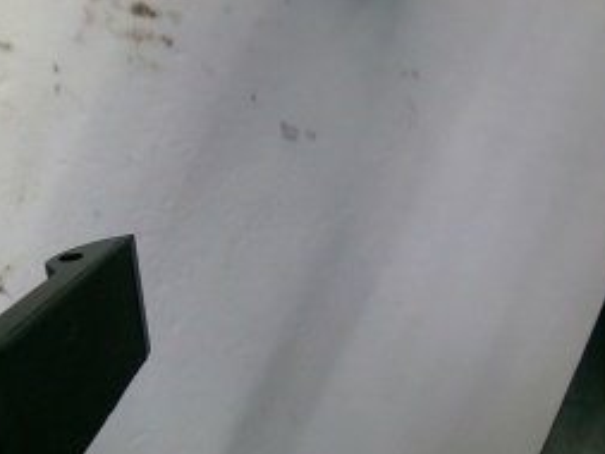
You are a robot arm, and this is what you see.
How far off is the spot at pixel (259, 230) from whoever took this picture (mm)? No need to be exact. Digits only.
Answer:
231
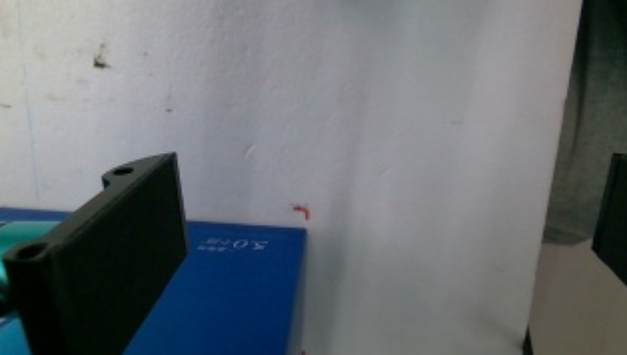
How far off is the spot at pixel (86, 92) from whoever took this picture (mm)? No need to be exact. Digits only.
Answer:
243
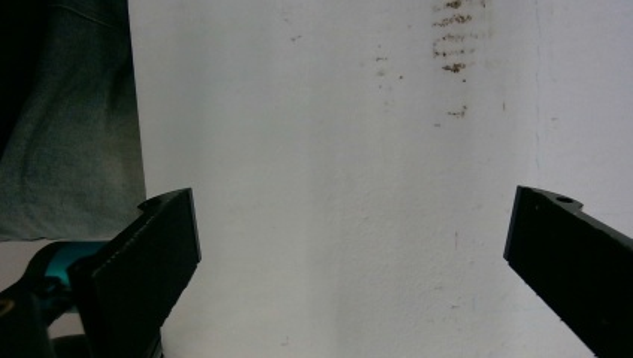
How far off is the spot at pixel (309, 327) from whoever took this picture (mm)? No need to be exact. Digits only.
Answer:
256
